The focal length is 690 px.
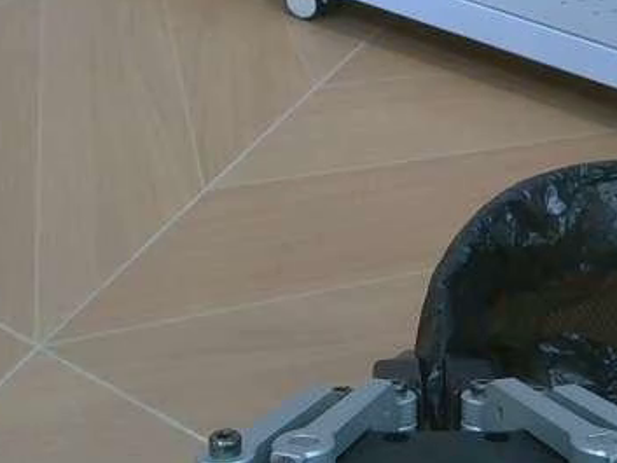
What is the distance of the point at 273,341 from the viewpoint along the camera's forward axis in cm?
53.8

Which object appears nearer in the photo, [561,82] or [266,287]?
[266,287]

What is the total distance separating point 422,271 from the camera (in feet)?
1.927

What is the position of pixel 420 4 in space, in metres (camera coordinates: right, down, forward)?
(0.125, -0.254, 0.753)

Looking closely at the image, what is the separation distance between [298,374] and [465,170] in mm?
285

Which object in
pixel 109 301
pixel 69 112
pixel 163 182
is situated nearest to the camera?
pixel 109 301

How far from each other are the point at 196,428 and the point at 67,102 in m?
0.404

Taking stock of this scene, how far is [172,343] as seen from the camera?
21.13 inches

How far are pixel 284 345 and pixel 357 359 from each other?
5.7 centimetres

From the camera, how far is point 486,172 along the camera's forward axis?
2.222ft

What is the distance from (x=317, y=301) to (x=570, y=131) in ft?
1.190

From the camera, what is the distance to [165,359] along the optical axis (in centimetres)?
52.7

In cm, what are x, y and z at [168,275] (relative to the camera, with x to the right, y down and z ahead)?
(-11.2, 3.5, 58.2)

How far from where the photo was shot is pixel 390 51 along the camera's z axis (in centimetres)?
82.3

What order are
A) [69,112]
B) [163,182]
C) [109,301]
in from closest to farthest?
1. [109,301]
2. [163,182]
3. [69,112]

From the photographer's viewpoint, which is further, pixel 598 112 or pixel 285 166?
pixel 598 112

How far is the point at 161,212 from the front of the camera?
2.071 feet

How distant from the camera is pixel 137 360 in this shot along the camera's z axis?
52.6cm

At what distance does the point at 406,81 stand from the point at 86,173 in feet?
1.174

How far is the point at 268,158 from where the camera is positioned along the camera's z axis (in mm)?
685

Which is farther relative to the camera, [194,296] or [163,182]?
[163,182]

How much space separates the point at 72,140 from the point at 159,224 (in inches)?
5.85

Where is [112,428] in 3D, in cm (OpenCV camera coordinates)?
(-13.1, 13.4, 49.0)
